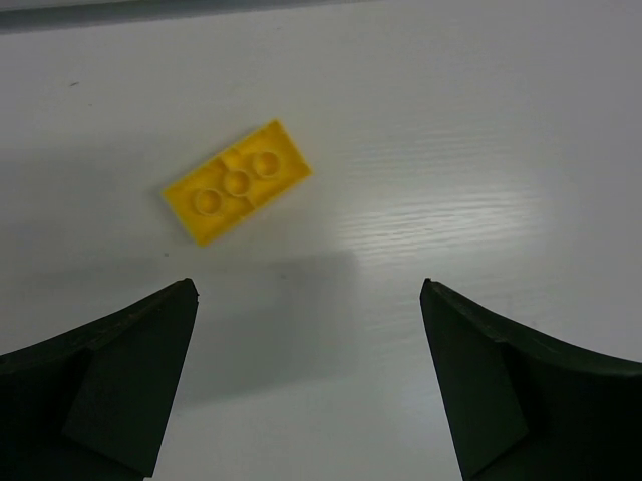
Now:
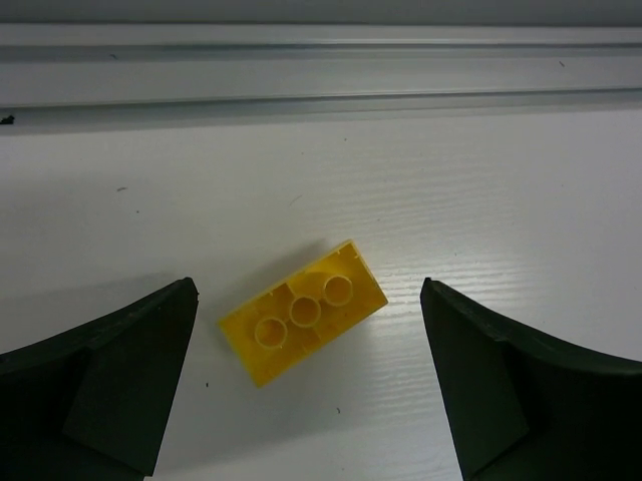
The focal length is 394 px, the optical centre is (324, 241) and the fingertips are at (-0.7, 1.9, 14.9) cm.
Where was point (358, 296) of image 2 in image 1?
[287, 169]
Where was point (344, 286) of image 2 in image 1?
[272, 160]
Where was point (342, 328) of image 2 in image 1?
[272, 197]
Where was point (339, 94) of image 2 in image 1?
out of view
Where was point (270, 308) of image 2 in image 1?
[207, 181]
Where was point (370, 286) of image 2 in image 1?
[296, 160]
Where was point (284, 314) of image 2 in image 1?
[220, 186]
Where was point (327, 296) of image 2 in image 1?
[257, 169]
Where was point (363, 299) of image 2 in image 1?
[292, 172]
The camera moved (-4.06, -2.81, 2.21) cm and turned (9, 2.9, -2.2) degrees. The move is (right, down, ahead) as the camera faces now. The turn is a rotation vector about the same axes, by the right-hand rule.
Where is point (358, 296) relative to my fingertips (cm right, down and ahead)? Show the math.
Same point in image 1: (287, 169)
Lens distortion: small
Without the rotation = (287, 169) rotated by (-9, -2.9, 2.2) degrees = (269, 230)
Disparity in x = 269 - 358 = -89 px
Pixels from centre = 269 - 324 = -55 px
Depth = (focal length · move right - pixels from centre · move ahead) / disparity = (394 · (-4.06) - (-55) · 2.21) / (-89) = (-1599.64 - (-121.55)) / (-89) = -1478.09 / (-89) = 16.6 cm
Right of the camera = (x - centre x) · depth / focal length = (358 - 324) · 16.6 / 394 = 1.4 cm
Down from the camera = (y - centre y) · depth / focal length = (296 - 241) · 16.6 / 394 = 2.3 cm
Offset = (right, down, depth) - fingertips = (1.4, 2.3, 16.6) - (-0.7, 1.9, 14.9) = (2.1, 0.4, 1.7) cm
Between the fingers? maybe
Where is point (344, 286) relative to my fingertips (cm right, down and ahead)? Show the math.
Same point in image 1: (272, 160)
Lens distortion: small
Without the rotation = (272, 160) rotated by (-9, -2.9, 2.2) degrees = (255, 220)
Disparity in x = 255 - 344 = -89 px
Pixels from centre = 255 - 324 = -69 px
Depth = (focal length · move right - pixels from centre · move ahead) / disparity = (394 · (-4.06) - (-69) · 2.21) / (-89) = (-1599.64 - (-152.49)) / (-89) = -1447.15 / (-89) = 16.3 cm
Right of the camera = (x - centre x) · depth / focal length = (344 - 324) · 16.3 / 394 = 0.8 cm
Down from the camera = (y - centre y) · depth / focal length = (286 - 241) · 16.3 / 394 = 1.9 cm
Offset = (right, down, depth) - fingertips = (0.8, 1.9, 16.3) - (-0.7, 1.9, 14.9) = (1.5, 0.0, 1.4) cm
Between the fingers? maybe
